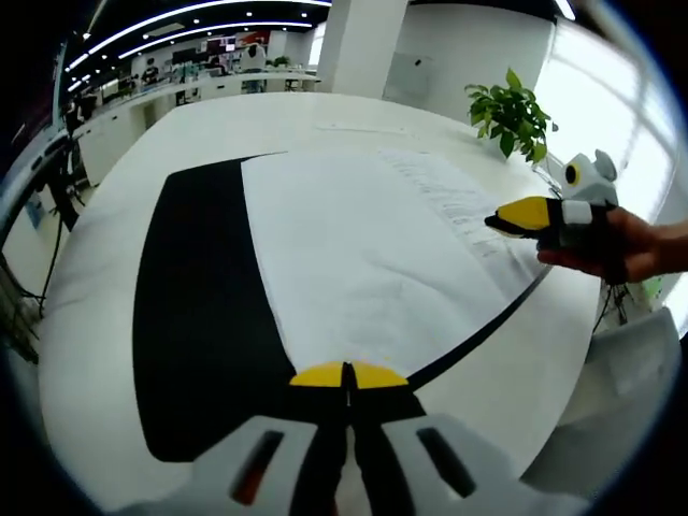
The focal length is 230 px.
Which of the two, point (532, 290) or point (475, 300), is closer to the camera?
point (475, 300)

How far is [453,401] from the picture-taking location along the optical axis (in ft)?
0.377

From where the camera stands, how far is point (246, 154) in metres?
0.284

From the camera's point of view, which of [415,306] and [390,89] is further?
[390,89]

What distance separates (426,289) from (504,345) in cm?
9.1

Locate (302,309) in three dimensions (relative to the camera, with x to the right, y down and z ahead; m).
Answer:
(-0.028, 0.033, 0.141)

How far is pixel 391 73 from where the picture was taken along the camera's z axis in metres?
2.603

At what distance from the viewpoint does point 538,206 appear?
0.139m

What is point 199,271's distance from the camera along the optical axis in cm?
14.6

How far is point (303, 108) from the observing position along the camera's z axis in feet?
1.754

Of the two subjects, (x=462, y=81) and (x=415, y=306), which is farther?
(x=462, y=81)

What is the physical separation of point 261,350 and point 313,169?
8.70 inches

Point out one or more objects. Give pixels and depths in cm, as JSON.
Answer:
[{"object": "potted plant", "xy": [514, 112], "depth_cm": 52.7}]

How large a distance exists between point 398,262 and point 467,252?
82mm

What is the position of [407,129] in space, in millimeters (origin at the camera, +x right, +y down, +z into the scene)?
(171, -358, 545)

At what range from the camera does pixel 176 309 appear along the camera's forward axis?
122 mm

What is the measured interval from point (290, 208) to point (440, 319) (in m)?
0.163

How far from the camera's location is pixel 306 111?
506 mm
